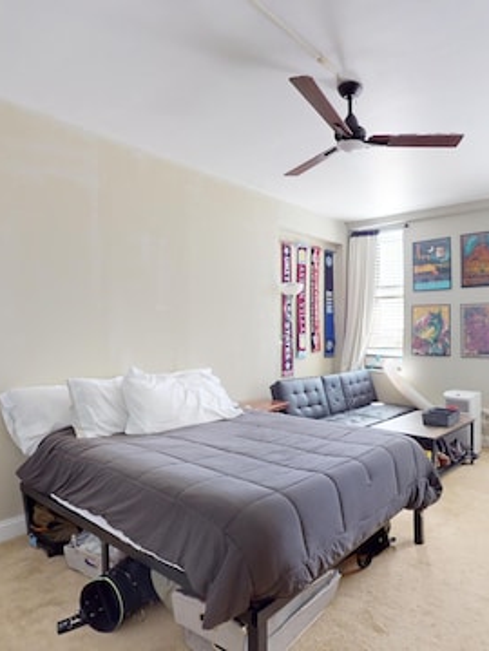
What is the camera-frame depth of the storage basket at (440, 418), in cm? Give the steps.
Edges: (422, 416), (459, 416)
True span across the view: about 34.2 cm
Apparent span = 459 - 422 = 37 px
Focal length: about 470 px
Depth = focal length * true span / apparent span = 470 * 34.2 / 37 = 434.4 cm
